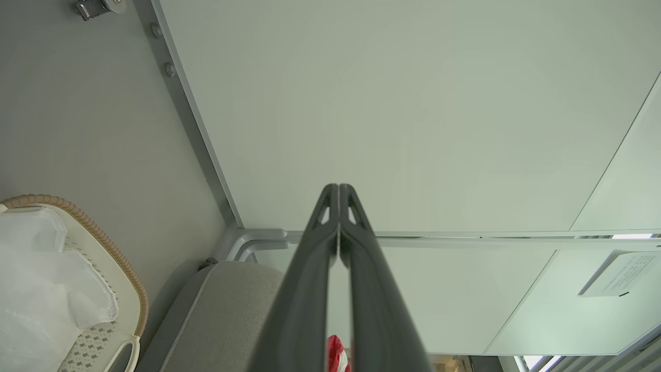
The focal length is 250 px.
Prompt: Check whether the distance from the camera to the surface at (255, 50) is below 41 cm.
Response: No.

Prompt: What's the distance from my viewpoint to the surface at (602, 33)? No need to be exact.
Response: 47 cm.

Prompt: Depth check: is the surface at (547, 252) in front of the surface at (500, 104) from the camera's point of view?
Response: No.

